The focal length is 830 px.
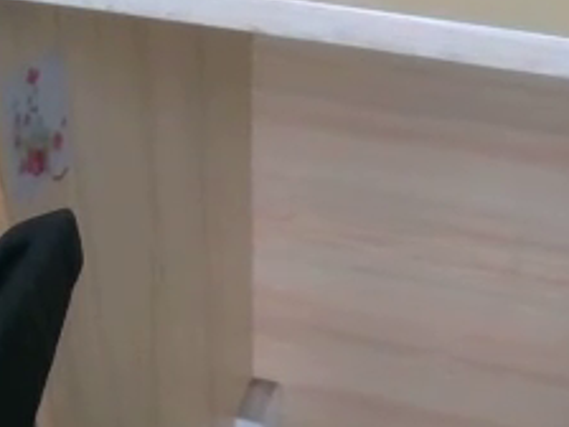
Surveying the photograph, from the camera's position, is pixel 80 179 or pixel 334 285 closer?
pixel 80 179

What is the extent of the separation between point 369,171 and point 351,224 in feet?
0.258

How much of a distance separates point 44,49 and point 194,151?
274 millimetres

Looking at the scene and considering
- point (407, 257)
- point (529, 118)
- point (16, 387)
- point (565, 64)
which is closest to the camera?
point (16, 387)

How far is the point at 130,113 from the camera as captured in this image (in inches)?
25.41

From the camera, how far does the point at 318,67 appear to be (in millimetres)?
870

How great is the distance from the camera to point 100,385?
70.6cm

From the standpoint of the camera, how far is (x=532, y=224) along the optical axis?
90.4 cm

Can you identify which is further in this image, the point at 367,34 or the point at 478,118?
the point at 478,118

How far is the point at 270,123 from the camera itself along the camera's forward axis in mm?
920

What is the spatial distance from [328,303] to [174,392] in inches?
10.05

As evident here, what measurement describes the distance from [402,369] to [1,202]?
0.678m

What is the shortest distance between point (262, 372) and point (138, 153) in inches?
21.79

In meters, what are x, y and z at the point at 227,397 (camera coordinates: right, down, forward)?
(-0.072, 0.235, 1.049)

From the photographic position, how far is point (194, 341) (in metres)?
0.897

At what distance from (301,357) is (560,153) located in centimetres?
45.5

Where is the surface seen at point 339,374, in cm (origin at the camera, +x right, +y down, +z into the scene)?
(7.5, 22.1, 111.5)

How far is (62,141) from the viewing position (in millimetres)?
567

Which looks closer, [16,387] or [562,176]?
[16,387]

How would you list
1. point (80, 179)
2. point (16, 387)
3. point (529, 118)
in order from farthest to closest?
point (529, 118)
point (80, 179)
point (16, 387)

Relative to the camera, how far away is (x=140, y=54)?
2.115 ft

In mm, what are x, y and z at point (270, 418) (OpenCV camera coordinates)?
(-19, 286, 1141)

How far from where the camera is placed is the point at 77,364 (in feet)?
2.163
